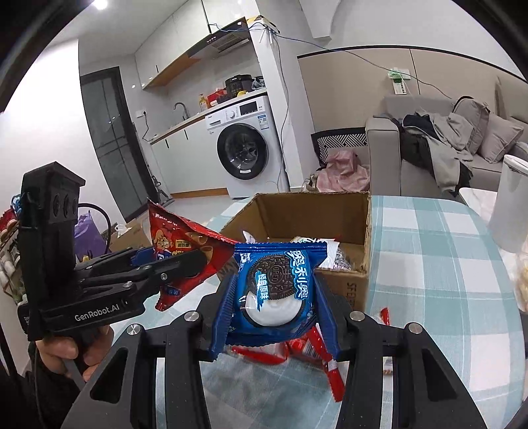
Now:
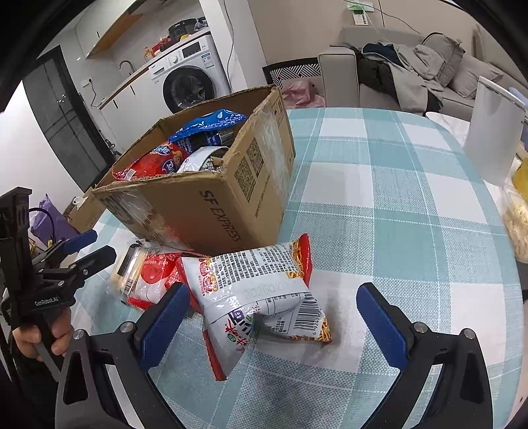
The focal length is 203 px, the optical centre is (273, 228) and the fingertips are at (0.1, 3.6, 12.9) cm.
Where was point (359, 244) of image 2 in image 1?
[415, 313]
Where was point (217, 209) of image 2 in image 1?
[351, 293]
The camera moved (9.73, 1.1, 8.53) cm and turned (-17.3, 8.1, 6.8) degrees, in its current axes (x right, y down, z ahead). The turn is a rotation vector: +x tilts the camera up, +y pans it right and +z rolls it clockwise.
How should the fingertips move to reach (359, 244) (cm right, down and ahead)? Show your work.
Same point in image 1: (415, 313)
Lens distortion: too large to triangulate
Depth by eye ≈ 19.4 cm
Right of the camera ≈ 8.8 cm
Down from the camera ≈ 1.6 cm
Offset = (right, down, depth) − fingertips = (8.8, 1.6, 19.4) − (0.1, 3.6, 12.9) = (8.7, -2.0, 6.5) cm
Between the fingers? no
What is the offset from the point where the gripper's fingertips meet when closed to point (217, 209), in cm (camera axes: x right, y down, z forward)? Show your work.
Same point in image 1: (351, 293)
Lens distortion: too large to triangulate
Depth by eye ≈ 13.7 cm
Right of the camera = (x − centre x) × depth / focal length = (217 − 273) × 13.7 / 203 = -3.8 cm
Down from the camera = (y − centre y) × depth / focal length = (209 − 228) × 13.7 / 203 = -1.3 cm
Offset = (right, down, depth) − fingertips = (-3.8, -1.3, 13.7) − (0.1, 3.6, 12.9) = (-3.9, -4.9, 0.8) cm
Between the fingers? no
